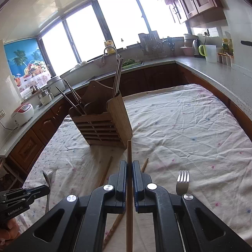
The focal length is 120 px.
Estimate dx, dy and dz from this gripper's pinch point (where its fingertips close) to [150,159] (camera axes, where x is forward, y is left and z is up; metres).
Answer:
(0.141, -0.056, -0.033)

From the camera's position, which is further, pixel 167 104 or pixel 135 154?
pixel 167 104

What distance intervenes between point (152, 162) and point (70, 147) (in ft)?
1.009

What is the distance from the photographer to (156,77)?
1189mm

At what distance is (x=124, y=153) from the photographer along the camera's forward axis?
30.9 centimetres

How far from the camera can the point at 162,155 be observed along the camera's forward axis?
0.264 meters

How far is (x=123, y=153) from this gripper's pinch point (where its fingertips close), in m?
0.184

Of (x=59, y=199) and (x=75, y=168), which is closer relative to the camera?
(x=59, y=199)

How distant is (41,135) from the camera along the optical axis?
103.6 cm

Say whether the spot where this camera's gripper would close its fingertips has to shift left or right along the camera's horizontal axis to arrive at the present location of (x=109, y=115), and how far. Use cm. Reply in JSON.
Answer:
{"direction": "left", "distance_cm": 4.1}

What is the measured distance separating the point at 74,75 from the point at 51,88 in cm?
49.2

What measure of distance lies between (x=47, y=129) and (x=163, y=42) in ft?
5.782

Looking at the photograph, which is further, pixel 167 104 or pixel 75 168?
pixel 167 104

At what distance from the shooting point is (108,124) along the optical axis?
0.284m

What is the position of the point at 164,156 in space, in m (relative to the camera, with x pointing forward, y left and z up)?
(0.260, -0.089, -0.070)

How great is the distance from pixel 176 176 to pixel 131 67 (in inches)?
50.31

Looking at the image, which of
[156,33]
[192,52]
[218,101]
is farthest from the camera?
[156,33]

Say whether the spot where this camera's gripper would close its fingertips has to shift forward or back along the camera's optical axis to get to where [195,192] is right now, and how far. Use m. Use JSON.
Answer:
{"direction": "forward", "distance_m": 0.038}

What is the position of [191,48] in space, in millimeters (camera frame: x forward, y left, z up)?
(1061, -774, 963)

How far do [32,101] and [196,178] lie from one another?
204.6cm

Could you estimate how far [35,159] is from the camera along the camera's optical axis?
90.0 cm

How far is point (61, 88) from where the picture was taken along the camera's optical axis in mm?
1693

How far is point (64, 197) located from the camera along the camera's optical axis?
23.8 cm

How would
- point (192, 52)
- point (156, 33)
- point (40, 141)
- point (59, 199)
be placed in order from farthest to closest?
point (156, 33) > point (192, 52) > point (40, 141) > point (59, 199)

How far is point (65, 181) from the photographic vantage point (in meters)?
0.277

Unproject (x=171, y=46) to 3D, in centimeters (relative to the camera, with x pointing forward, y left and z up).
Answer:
(122.2, -58.9, 104.3)

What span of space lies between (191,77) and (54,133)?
1452 mm
